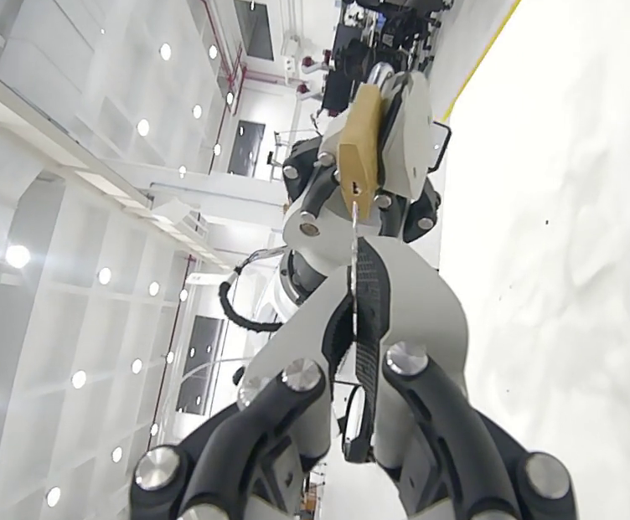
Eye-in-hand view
The z-distance from the camera to pixel <124, 362> is 5.92 m.
Pixel <26, 224> appears at a camera distance of 4.14 m.
Pixel <28, 209> and pixel <4, 163> are 0.61 m apart.
The front-to-back separation from pixel <4, 163> back to pixel <157, 254> is 2.79 m.
The scene depth at pixel <292, 42> is 6.85 m.
